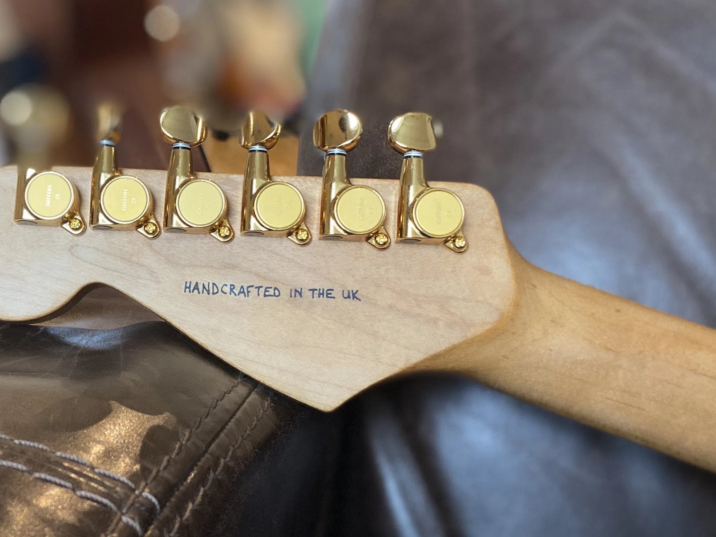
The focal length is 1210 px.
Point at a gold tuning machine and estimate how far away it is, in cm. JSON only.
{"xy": [340, 191], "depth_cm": 35.5}
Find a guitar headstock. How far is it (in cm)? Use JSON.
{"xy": [250, 277], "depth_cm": 35.6}
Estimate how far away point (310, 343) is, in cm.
35.5
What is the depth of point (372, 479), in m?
0.467
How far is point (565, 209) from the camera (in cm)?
47.4
